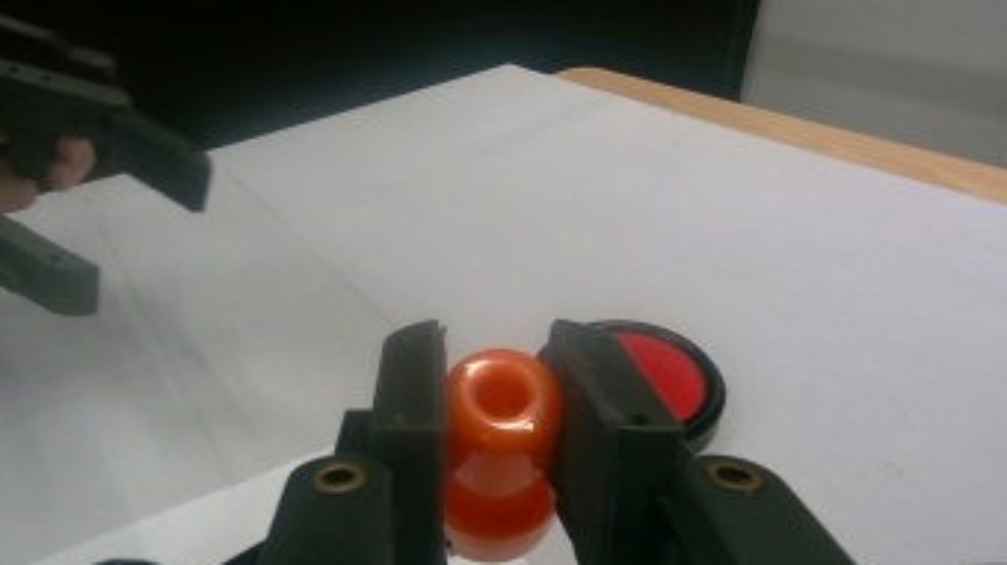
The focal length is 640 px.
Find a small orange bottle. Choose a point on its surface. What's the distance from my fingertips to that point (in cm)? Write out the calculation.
Where the fingertips would meet: pixel (490, 388), depth: about 11.2 cm
Small orange bottle: pixel (499, 386), depth: about 9.5 cm
Ahead = object depth - fingertip depth = 9.5 - 11.2 = -1.7 cm
Right of the fingertips: about 0.0 cm
Down from the fingertips: about -0.2 cm
Total distance = sqrt(ahead^2 + right^2 + down^2) = sqrt((-1.7)^2 + 0.0^2 + (-0.2)^2) = 1.7 cm
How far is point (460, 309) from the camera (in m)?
0.30
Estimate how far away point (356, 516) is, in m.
0.06
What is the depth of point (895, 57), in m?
1.37
